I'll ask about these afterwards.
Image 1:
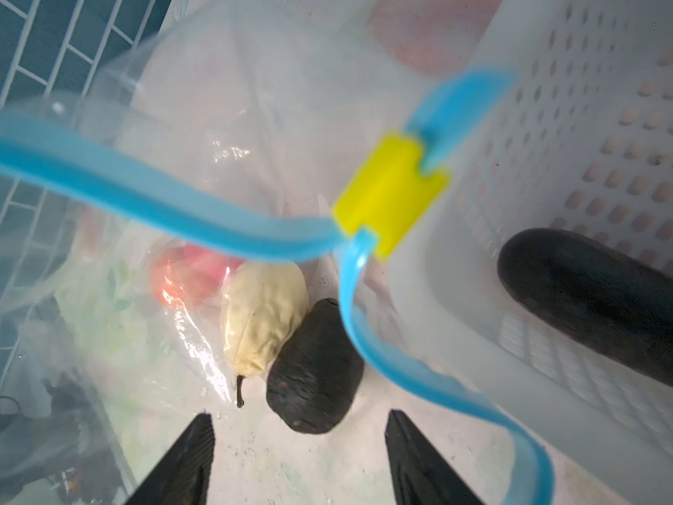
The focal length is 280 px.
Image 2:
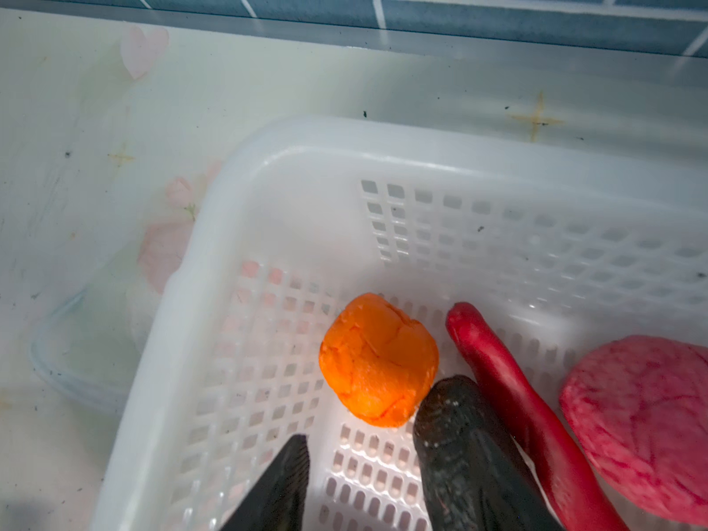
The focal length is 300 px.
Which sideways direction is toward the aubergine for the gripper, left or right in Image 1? Right
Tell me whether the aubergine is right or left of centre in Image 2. Right
